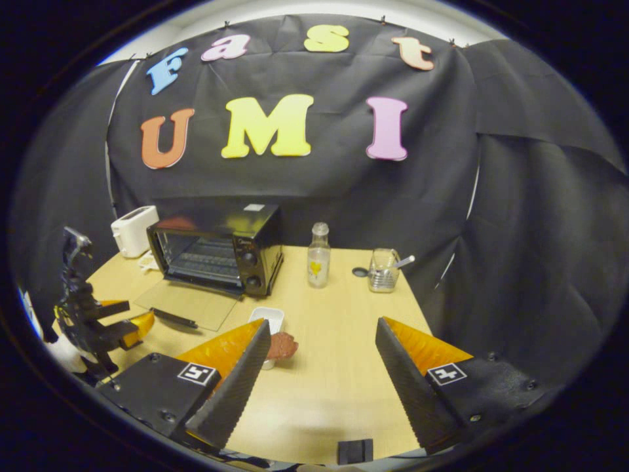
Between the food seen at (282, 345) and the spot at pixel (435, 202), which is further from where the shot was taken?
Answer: Probably the spot at pixel (435, 202).
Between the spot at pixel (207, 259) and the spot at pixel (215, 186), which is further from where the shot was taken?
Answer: Probably the spot at pixel (215, 186).
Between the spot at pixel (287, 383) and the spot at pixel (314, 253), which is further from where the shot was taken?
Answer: Probably the spot at pixel (314, 253).
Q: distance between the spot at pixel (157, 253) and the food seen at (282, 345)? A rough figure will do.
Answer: approx 18 inches
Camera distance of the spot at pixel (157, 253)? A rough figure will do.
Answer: Somewhere near 18 inches.
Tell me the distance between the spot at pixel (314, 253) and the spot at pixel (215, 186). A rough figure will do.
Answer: Somewhere around 22 inches.
